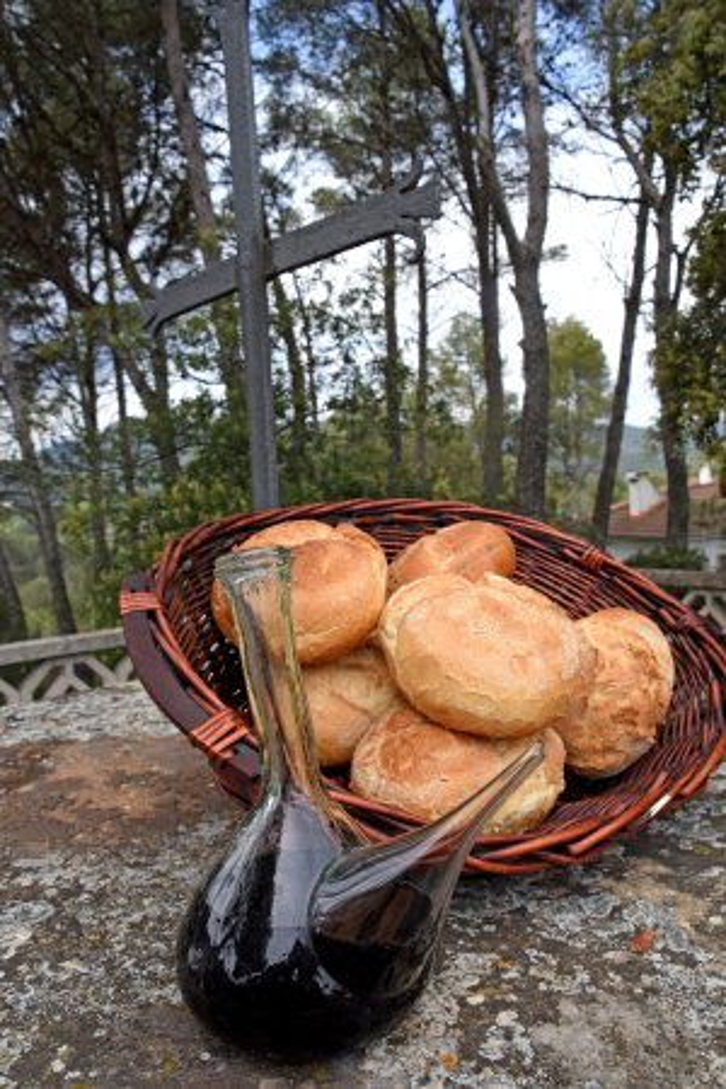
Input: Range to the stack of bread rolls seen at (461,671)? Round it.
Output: 83 cm
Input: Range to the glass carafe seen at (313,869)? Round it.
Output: 69 cm
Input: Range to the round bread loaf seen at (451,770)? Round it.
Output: 84 cm
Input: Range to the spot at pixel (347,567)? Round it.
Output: 94 cm
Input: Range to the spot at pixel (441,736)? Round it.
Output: 86 cm
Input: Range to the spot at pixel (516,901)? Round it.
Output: 88 cm
